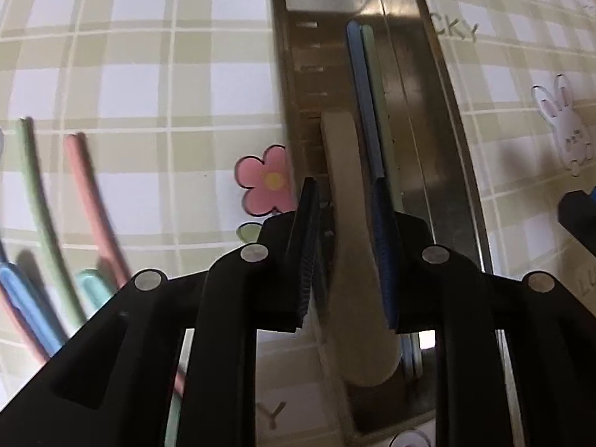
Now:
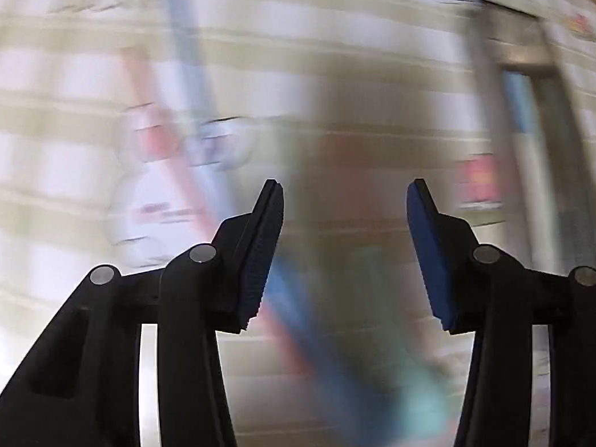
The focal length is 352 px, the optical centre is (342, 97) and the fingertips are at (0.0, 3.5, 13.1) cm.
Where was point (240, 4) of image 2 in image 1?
out of view
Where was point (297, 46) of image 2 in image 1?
[59, 34]
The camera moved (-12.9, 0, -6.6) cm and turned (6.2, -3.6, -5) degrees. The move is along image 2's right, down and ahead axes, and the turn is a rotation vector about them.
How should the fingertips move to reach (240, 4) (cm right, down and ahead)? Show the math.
Same point in image 1: out of view, so can't triangulate
Depth ≈ 24.2 cm
Right of the camera ≈ -7.5 cm
Down from the camera ≈ -6.8 cm
From the fingertips = (right, down, depth) - fingertips = (-7.5, -6.8, 24.2) - (0.0, 3.5, 13.1) = (-7.5, -10.3, 11.1) cm
If I closed now, would that point be between the fingertips? no
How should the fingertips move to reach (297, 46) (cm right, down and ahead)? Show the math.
Same point in image 1: (59, 34)
Lens distortion: too large to triangulate
Depth ≈ 24.2 cm
Right of the camera = (x - centre x) * depth / focal length = (297 - 342) * 24.2 / 352 = -3.1 cm
Down from the camera = (y - centre y) * depth / focal length = (46 - 97) * 24.2 / 352 = -3.5 cm
From the fingertips = (right, down, depth) - fingertips = (-3.1, -3.5, 24.2) - (0.0, 3.5, 13.1) = (-3.1, -7.0, 11.1) cm
If I closed now, would that point be between the fingertips? no
